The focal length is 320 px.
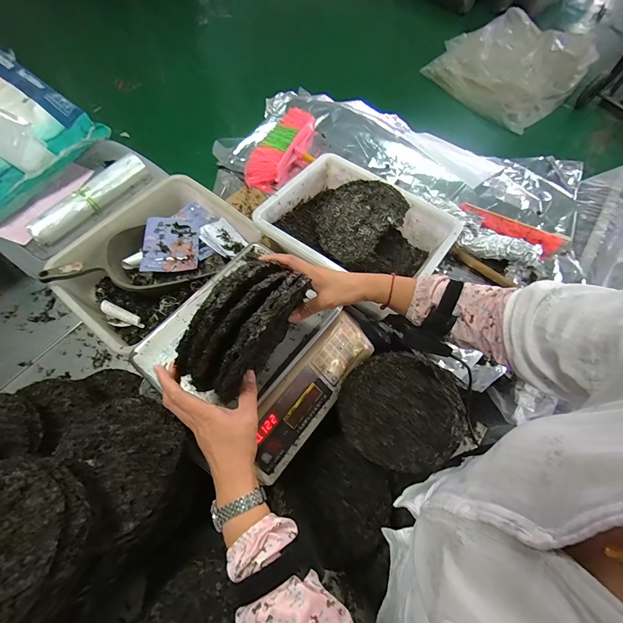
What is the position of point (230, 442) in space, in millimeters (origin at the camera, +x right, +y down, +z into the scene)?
(-92, 149, 361)

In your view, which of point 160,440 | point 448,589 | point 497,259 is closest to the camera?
point 448,589

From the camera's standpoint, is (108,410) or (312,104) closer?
(108,410)

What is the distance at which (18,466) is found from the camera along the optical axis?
0.416 meters

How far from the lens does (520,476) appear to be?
256 mm

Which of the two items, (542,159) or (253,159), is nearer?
(253,159)

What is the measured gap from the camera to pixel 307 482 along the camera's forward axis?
0.623m

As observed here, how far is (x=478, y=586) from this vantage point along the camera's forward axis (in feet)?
0.730

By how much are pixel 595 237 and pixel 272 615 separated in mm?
1049

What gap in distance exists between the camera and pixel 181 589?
0.521 meters

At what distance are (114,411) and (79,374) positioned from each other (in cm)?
36.8

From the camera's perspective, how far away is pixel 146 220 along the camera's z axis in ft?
2.547

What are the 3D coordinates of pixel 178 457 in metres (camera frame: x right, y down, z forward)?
(-0.210, 0.231, 0.502)

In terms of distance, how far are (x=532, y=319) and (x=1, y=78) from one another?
1571 mm

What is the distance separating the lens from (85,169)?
0.880m

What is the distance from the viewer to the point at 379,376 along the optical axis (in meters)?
0.598

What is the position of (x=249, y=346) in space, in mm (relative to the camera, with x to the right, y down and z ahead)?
(-68, 38, 344)

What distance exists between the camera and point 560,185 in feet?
2.883

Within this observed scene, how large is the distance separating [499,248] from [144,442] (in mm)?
830

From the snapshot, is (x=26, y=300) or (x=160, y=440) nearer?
(x=160, y=440)

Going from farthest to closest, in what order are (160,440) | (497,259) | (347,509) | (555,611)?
(497,259), (347,509), (160,440), (555,611)

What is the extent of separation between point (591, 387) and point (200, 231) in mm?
759

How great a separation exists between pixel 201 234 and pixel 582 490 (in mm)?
774
